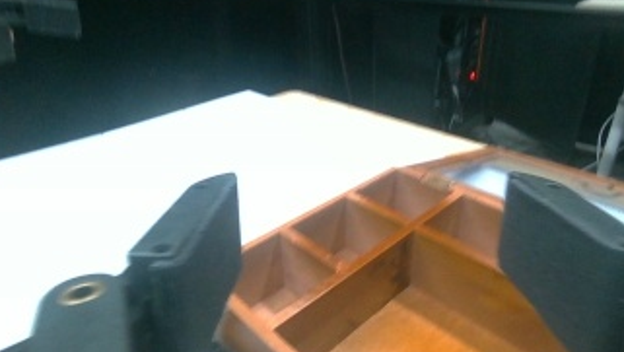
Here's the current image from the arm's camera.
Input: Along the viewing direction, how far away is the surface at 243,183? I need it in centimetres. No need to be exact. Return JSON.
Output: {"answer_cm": 45}
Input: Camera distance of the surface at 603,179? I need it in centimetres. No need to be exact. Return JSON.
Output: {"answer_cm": 42}
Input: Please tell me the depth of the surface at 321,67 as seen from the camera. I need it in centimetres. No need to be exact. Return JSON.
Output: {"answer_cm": 160}
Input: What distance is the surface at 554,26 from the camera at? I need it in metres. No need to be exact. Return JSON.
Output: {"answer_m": 1.63}
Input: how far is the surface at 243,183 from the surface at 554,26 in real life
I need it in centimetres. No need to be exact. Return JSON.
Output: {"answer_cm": 167}
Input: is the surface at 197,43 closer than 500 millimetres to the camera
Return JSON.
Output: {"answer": false}
